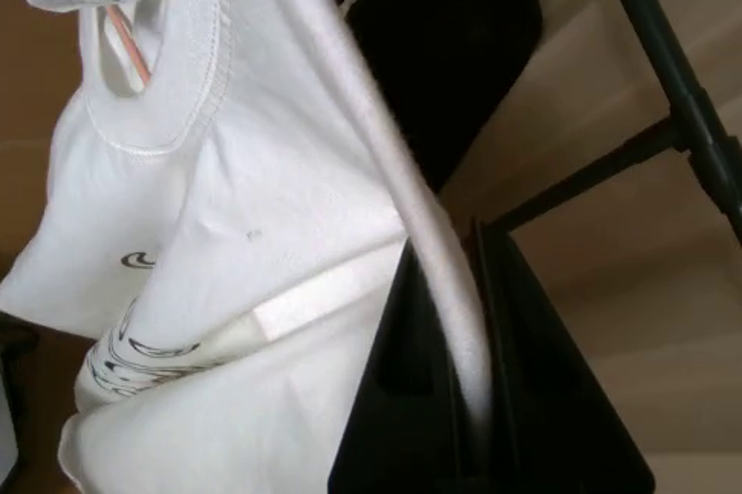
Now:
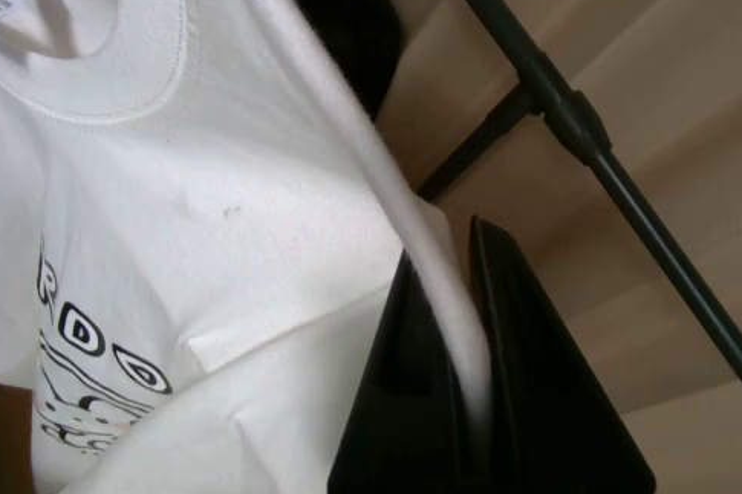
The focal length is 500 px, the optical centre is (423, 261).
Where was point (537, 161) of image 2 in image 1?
[656, 182]
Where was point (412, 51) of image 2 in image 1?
[548, 48]
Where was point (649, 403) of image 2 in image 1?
[720, 448]
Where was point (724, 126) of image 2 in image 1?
out of view
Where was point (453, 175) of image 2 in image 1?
[575, 191]
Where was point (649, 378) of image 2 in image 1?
[726, 424]
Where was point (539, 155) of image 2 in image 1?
[660, 176]
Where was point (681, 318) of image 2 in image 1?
out of view
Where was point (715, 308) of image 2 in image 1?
out of view
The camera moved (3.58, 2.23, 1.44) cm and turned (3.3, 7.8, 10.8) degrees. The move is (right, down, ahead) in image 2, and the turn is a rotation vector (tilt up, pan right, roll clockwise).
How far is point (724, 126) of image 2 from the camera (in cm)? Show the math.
Same point in image 1: out of view, so can't triangulate
Depth ~ 50.2 cm
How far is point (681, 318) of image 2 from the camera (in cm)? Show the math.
Same point in image 1: out of view, so can't triangulate
Depth ~ 57.5 cm
